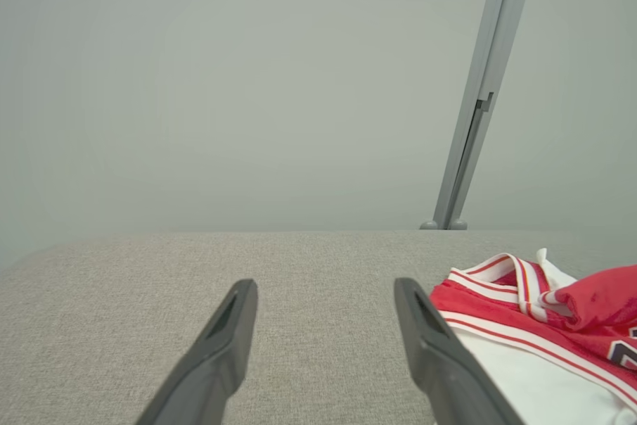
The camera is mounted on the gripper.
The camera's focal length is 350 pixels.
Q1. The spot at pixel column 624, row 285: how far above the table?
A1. 46 mm.

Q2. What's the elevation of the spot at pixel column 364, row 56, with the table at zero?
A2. 181 mm.

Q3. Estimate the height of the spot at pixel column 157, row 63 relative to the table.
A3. 169 mm.

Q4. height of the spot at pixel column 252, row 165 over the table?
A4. 0 mm.

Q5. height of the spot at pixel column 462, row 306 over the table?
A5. 18 mm.

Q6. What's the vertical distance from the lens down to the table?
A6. 195 mm.

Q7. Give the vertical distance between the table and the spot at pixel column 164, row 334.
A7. 0 mm.

